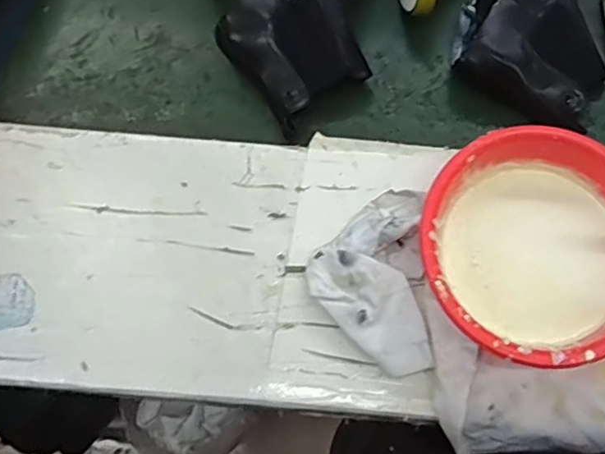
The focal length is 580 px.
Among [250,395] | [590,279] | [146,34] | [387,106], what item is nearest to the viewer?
[590,279]

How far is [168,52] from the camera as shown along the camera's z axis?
692mm

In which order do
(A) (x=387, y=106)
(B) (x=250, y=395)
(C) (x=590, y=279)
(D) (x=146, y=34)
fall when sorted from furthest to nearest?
1. (D) (x=146, y=34)
2. (A) (x=387, y=106)
3. (B) (x=250, y=395)
4. (C) (x=590, y=279)

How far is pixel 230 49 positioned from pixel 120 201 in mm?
192

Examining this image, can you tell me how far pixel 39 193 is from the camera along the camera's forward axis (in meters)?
0.603

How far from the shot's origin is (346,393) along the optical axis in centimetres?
50.3

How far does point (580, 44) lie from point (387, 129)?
0.227 meters

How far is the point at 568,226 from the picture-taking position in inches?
19.01

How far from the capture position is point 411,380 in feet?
1.598

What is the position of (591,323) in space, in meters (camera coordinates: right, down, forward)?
(0.237, 0.080, 0.456)

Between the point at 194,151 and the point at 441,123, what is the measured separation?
0.825 feet

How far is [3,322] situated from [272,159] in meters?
0.264

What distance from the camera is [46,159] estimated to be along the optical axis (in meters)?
0.612

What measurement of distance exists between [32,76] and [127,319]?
327 millimetres

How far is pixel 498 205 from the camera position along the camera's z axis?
49.8 cm

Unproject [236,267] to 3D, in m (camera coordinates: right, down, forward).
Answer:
(-0.055, 0.034, 0.551)

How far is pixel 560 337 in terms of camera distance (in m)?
0.456

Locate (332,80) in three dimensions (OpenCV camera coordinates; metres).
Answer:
(0.032, -0.156, 0.613)

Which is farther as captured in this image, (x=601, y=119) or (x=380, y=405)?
(x=601, y=119)

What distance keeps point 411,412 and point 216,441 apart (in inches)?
15.74

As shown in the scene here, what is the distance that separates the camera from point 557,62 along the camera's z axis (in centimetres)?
56.3

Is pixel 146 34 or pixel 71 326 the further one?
pixel 146 34

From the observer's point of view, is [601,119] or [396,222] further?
[601,119]
